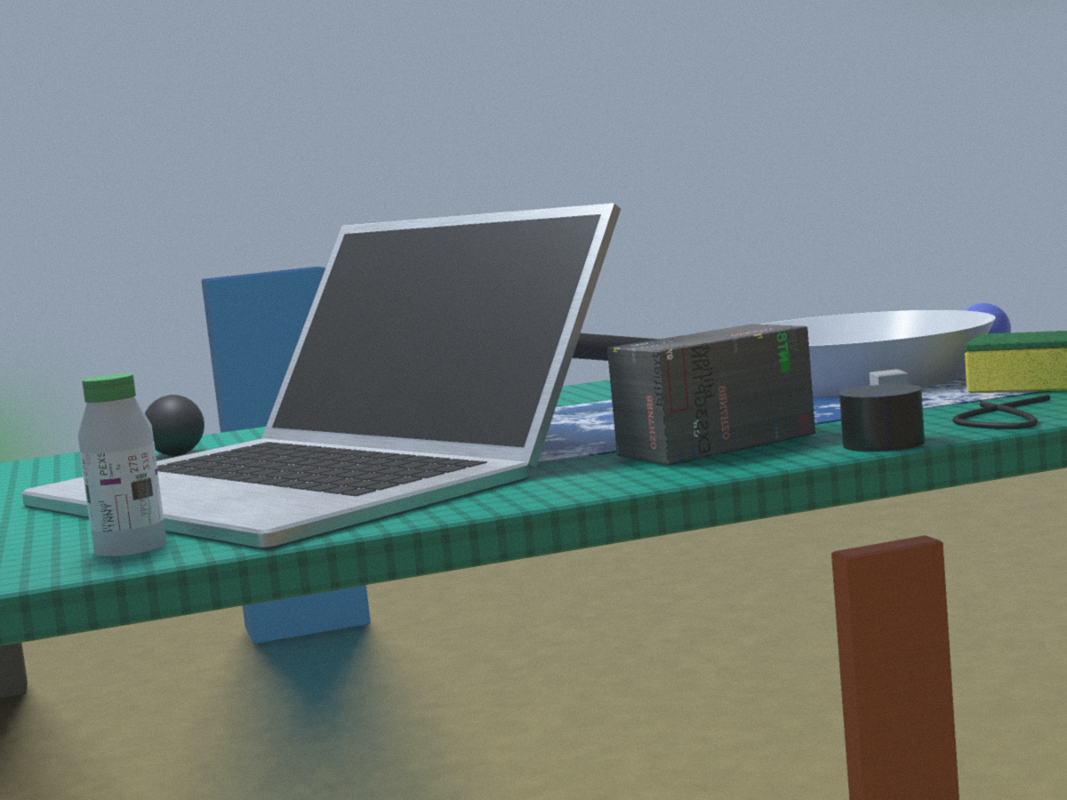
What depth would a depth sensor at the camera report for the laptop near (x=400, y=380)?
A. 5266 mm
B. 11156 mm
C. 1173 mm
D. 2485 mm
C. 1173 mm
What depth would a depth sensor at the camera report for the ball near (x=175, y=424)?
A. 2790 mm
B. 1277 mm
B. 1277 mm
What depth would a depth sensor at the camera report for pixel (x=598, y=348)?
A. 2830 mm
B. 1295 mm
B. 1295 mm
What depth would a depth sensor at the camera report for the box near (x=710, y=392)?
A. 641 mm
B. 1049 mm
B. 1049 mm
